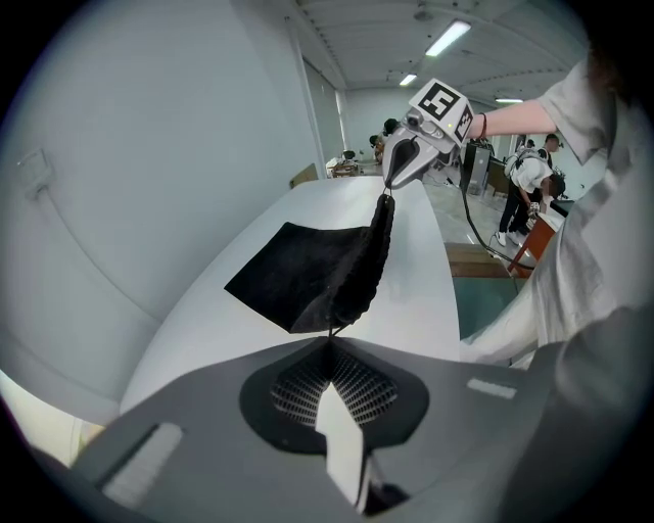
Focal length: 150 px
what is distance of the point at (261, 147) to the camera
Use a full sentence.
Measured from the camera, the point at (261, 147) is 71.6 cm away.
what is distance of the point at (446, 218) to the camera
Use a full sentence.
Measured from the camera, the point at (446, 218) is 201.5 cm away.
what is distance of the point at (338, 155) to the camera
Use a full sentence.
Measured from the camera, the point at (338, 155) is 357.0 cm away.
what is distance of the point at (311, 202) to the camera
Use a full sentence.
Measured from the camera, the point at (311, 202) is 56.2 cm away.
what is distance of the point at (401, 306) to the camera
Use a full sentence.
Measured from the camera, the point at (401, 306) is 23.0 cm away.
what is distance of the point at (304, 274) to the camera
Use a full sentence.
Measured from the camera, the point at (304, 274) is 30.9 cm away.
